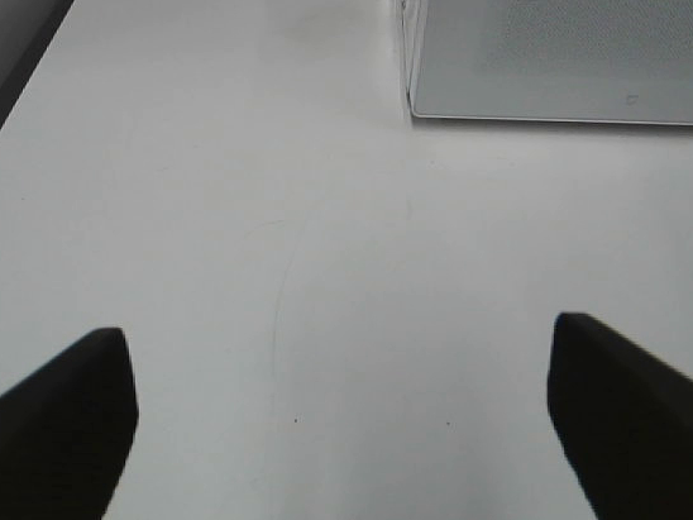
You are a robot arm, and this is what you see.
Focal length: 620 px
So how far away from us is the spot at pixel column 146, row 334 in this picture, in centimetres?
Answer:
41.4
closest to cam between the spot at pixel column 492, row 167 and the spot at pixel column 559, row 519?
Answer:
spot at pixel column 559, row 519
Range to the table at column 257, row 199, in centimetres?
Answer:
48.9
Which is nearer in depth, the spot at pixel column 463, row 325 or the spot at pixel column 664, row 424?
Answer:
spot at pixel column 664, row 424
